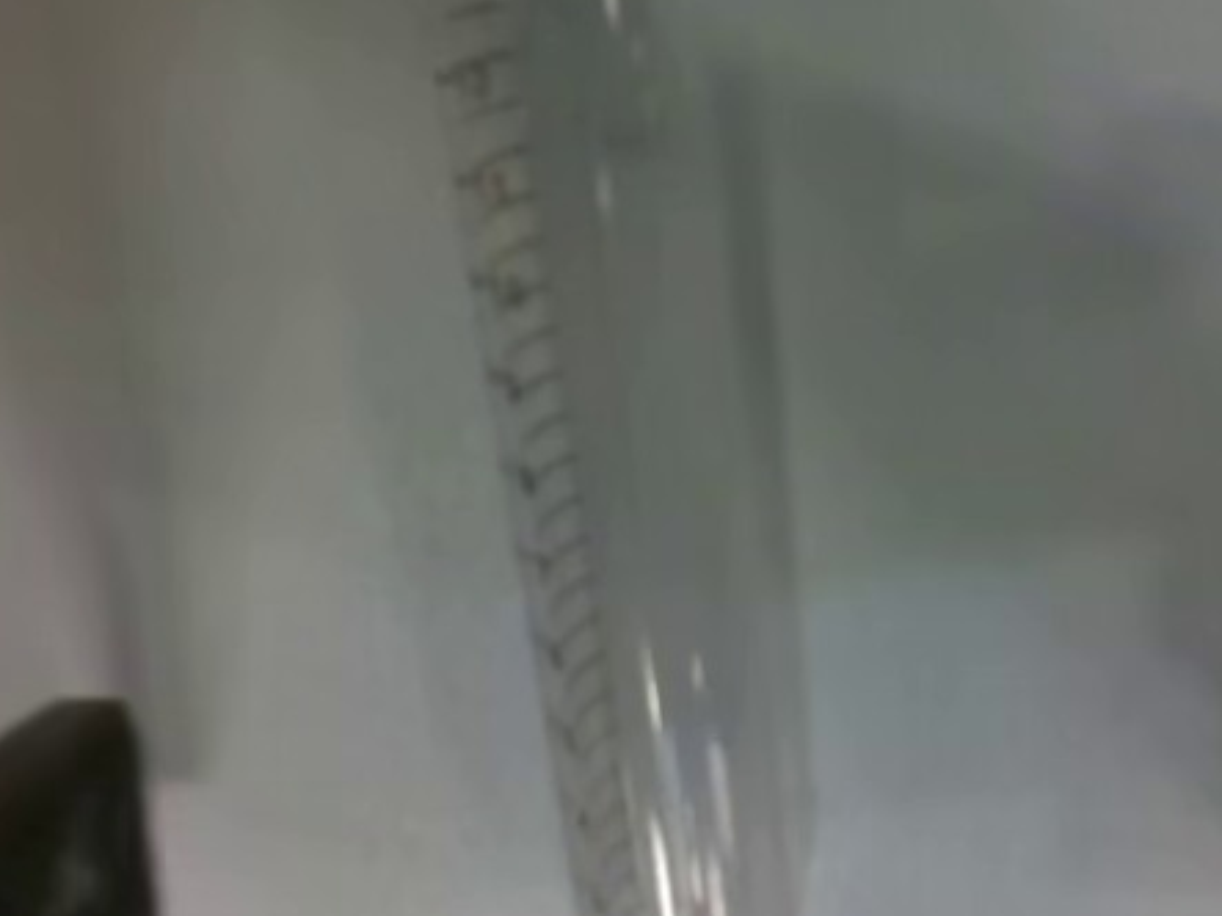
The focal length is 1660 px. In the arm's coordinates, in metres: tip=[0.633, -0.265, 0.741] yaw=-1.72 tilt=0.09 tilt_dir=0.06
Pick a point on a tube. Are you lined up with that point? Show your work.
Tube: pixel (616, 498)
Going straight down, the gripper lands at: (751, 775)
Gap right in the picture: about -0.009 m
Gap up in the picture: about 0.022 m
Picture right, in the arm's axes = (cos(yaw), sin(yaw)) = (cos(-1.72), sin(-1.72)) = (-0.149, -0.989)
Picture up, in the arm's axes = (-sin(yaw), cos(yaw)) = (0.989, -0.149)
Move = gap right * picture right + gap up * picture up = -0.009 * (-0.149, -0.989) + 0.022 * (0.989, -0.149) = (0.023, 0.006) m
Goal = tip + move = (0.633, -0.265) + (0.023, 0.006) = (0.656, -0.259) m
Distance to move = sqrt(0.023^2 + 0.006^2) = 0.024 m
Lined up (within 0.02 m)? 0.024 >= 0.02, so no
